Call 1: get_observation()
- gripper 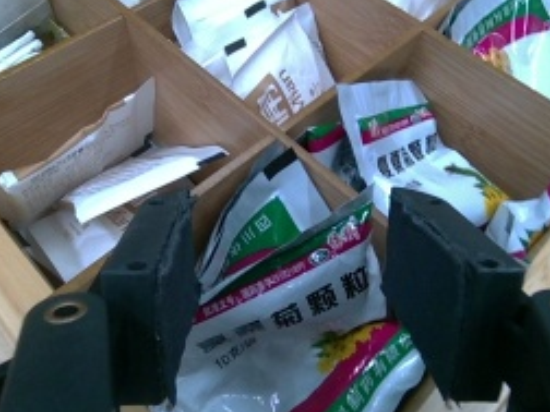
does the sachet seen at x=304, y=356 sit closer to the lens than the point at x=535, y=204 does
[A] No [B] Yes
B
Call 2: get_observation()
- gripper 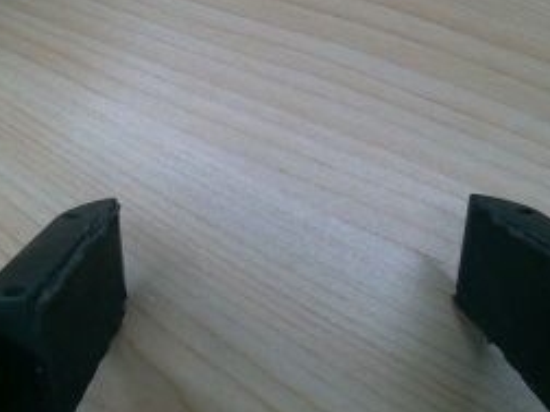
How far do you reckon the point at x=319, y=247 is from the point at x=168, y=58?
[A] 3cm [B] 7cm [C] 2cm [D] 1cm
B
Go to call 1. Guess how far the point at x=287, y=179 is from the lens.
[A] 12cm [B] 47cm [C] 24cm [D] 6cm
A
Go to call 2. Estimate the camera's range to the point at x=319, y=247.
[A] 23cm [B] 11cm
B
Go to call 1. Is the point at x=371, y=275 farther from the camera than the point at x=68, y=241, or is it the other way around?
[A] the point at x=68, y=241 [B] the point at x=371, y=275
A
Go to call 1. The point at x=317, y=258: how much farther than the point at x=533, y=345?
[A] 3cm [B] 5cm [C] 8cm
B
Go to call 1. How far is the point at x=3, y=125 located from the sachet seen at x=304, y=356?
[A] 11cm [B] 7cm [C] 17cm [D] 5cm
A
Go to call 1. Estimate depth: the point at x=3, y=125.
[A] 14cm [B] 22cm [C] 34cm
A
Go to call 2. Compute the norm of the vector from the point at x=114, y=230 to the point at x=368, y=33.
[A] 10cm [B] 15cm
A
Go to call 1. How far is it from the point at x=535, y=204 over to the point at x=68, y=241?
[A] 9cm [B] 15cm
B
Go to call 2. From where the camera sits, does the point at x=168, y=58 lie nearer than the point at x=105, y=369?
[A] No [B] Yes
A
